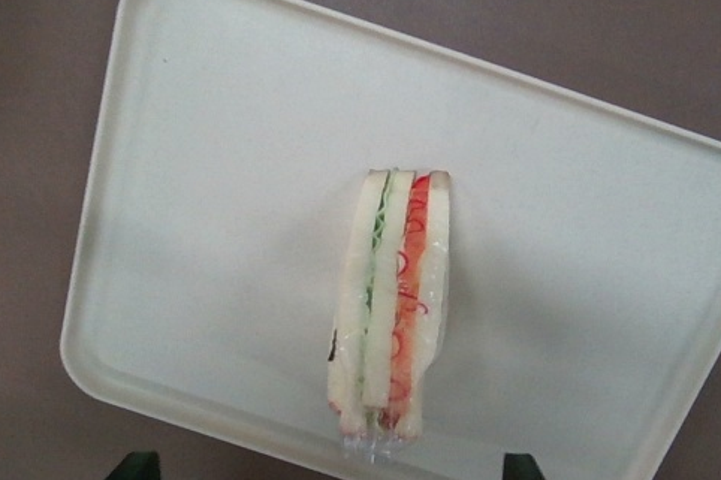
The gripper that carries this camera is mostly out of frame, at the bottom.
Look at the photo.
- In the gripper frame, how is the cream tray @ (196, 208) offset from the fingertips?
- Shift 0.095 m to the left, 0.061 m up and 0.193 m forward.
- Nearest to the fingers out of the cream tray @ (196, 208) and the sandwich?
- The sandwich is nearest.
